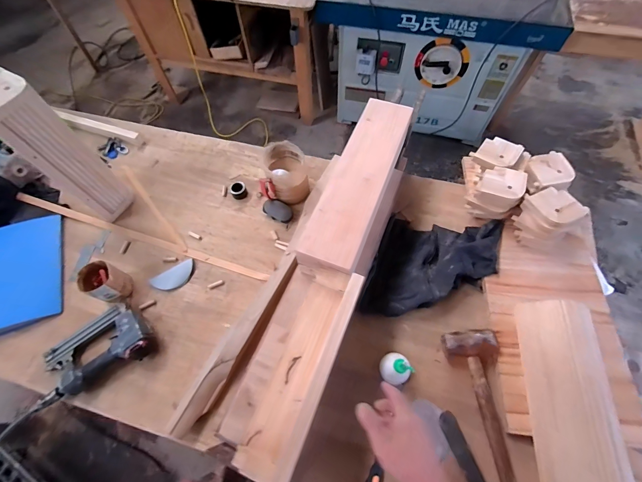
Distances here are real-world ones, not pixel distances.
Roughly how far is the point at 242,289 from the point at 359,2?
4.561 ft

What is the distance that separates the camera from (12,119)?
1.895ft

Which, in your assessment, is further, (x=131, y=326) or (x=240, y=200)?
(x=240, y=200)

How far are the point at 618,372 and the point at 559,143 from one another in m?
1.83

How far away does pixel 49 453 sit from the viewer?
1185mm

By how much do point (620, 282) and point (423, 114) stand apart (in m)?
1.36

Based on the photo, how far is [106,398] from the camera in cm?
65.0

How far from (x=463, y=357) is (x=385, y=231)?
338 millimetres

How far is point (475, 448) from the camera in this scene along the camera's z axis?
59.1cm

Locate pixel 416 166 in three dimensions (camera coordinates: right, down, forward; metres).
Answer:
(0.600, -0.463, 1.873)

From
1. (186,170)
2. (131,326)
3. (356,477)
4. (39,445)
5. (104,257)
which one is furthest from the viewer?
(39,445)

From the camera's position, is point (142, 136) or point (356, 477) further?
point (142, 136)

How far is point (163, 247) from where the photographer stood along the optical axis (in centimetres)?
80.5

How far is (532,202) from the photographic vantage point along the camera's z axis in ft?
2.32

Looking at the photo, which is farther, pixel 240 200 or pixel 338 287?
pixel 240 200

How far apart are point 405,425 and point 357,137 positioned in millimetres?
605

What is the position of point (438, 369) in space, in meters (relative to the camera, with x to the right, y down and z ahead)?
(0.262, 0.287, 0.668)

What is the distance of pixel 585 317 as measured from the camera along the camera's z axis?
60.1cm

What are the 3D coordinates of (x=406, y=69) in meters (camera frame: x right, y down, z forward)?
(0.441, -0.888, 1.552)

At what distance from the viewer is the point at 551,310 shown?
23.70 inches

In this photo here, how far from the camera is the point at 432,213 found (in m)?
0.85

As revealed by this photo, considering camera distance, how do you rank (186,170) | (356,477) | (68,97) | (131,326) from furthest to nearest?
(68,97) → (186,170) → (131,326) → (356,477)

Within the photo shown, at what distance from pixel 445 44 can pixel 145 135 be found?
53.72 inches
